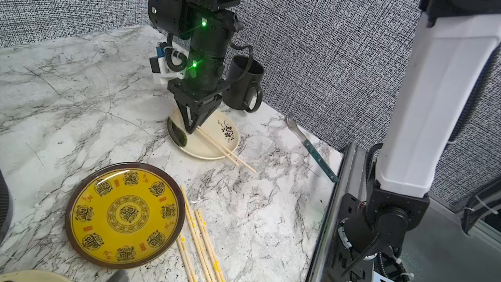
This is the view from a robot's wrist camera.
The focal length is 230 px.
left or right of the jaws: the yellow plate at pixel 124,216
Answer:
Left.
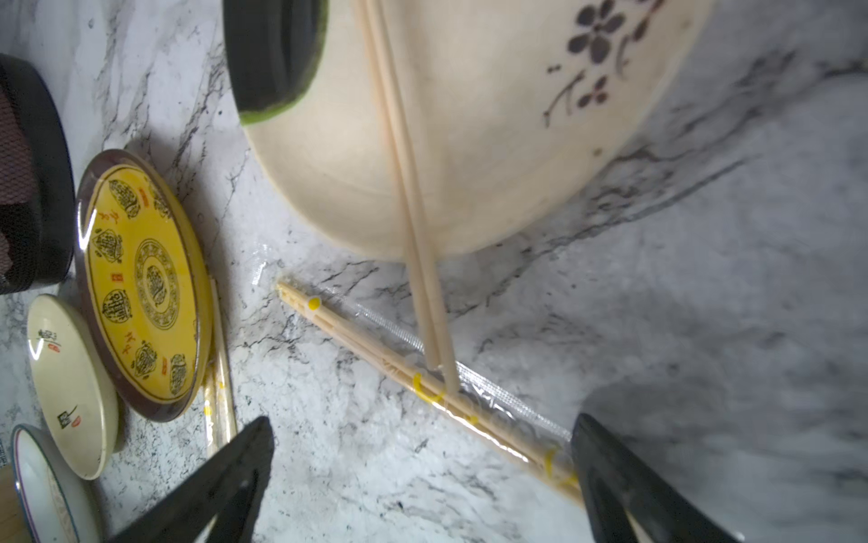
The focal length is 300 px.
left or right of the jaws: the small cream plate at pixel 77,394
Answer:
Left.
